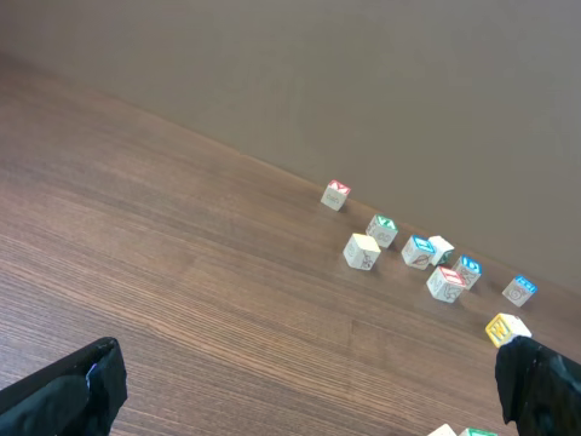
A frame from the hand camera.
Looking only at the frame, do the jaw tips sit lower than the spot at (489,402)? no
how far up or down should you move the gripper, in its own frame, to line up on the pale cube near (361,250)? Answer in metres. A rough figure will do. down by 0.16 metres
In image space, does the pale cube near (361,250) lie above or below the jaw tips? above
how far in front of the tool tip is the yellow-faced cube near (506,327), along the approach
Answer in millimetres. 276 millimetres
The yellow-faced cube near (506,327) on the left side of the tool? no
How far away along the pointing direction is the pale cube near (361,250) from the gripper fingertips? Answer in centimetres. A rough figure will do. 33 centimetres
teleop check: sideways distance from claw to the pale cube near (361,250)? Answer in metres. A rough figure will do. right by 0.05 metres
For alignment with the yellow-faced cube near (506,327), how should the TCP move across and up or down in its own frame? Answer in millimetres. right by 216 millimetres and down by 236 millimetres
